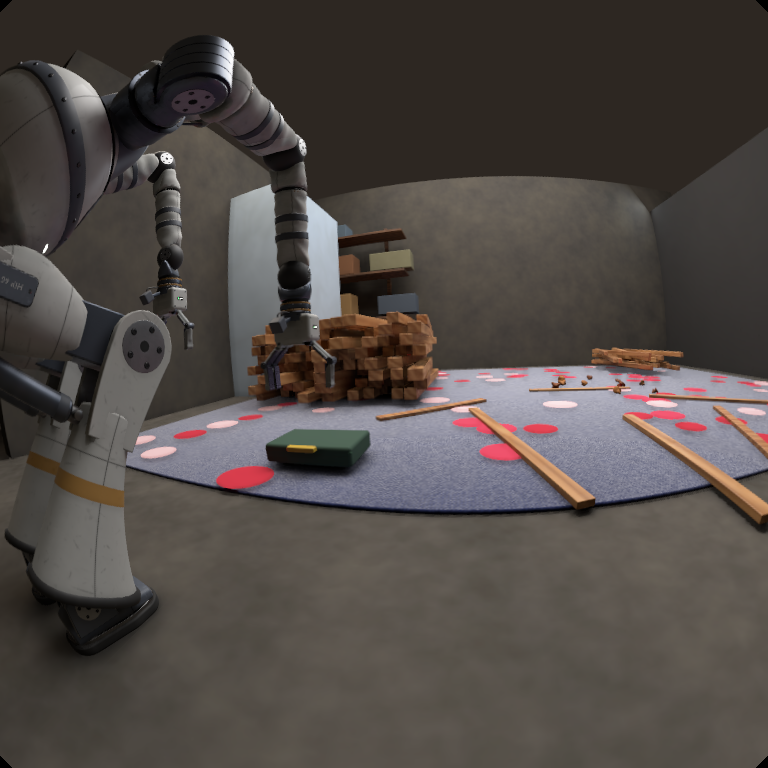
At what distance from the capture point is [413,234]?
390.9 cm

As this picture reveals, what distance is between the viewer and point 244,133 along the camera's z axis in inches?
14.62

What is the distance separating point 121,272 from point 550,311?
431.0 centimetres

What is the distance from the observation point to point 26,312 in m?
0.166

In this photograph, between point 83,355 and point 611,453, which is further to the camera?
point 611,453

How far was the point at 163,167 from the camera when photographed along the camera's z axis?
1.760 ft

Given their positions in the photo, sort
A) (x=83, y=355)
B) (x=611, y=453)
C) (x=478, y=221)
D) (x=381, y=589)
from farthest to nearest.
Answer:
(x=478, y=221)
(x=611, y=453)
(x=381, y=589)
(x=83, y=355)

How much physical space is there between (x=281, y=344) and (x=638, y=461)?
3.002ft

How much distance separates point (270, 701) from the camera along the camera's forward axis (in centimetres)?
19.3

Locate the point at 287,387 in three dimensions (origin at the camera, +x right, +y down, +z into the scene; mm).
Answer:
(-627, 23, 2030)

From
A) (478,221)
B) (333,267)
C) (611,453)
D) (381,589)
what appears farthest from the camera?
(478,221)

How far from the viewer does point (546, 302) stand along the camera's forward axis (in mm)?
3628

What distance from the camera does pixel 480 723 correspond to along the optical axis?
0.164m

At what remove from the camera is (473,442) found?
0.987 meters

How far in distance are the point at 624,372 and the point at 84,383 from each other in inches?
137.37

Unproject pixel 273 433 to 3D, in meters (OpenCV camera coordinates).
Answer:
(-0.448, 0.201, 1.244)

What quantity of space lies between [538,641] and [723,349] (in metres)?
3.956

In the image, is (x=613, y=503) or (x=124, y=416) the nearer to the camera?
(x=124, y=416)

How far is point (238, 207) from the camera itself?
2343 mm

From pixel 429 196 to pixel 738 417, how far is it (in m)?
4.121

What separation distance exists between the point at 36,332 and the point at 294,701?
447 millimetres

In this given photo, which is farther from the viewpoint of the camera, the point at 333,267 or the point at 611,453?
the point at 333,267

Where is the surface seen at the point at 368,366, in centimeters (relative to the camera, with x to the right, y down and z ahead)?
(-8.3, -9.3, 171.5)
